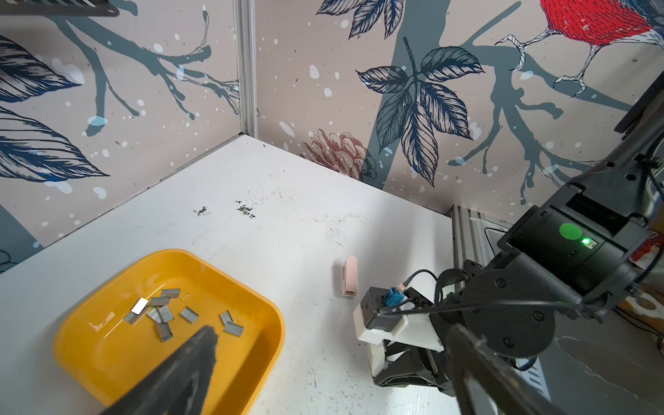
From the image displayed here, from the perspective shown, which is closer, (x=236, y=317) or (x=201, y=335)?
(x=201, y=335)

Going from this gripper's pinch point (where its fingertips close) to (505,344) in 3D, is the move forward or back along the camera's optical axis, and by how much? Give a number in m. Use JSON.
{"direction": "forward", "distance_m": 0.079}

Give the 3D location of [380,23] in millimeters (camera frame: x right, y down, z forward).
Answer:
(113, -376, 525)

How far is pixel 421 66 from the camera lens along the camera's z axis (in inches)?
21.38

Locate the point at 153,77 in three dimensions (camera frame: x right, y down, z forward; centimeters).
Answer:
(-38.0, -25.0, 50.0)

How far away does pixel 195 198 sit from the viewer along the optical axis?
21.29 inches

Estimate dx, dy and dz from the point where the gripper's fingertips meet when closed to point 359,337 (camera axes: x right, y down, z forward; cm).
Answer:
(3.0, 7.8, 14.5)

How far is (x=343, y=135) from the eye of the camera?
2.356 ft

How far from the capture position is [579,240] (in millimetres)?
174

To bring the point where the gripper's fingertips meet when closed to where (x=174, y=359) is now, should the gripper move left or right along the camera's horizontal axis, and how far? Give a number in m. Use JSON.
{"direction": "left", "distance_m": 0.049}

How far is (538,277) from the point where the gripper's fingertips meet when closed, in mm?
169

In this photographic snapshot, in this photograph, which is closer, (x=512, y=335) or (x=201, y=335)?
(x=201, y=335)

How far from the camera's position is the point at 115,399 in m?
0.259

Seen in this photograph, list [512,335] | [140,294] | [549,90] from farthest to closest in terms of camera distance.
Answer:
[549,90] → [140,294] → [512,335]

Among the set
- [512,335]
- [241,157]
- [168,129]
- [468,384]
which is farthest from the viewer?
[241,157]

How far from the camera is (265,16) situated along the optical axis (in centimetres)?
62.4

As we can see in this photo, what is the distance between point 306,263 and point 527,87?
584mm

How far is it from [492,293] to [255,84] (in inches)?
31.12

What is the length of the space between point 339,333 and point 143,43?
63.3 cm

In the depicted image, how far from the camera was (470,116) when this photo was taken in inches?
22.33

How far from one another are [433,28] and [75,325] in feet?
2.445

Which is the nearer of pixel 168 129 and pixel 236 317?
pixel 236 317

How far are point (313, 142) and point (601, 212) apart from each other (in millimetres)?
680

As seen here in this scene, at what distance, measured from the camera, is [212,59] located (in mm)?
617

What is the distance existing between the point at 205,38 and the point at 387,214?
620 millimetres

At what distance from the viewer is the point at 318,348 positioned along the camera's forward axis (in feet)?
1.196

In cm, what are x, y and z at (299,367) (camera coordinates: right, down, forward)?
(-4.5, 22.5, 34.1)
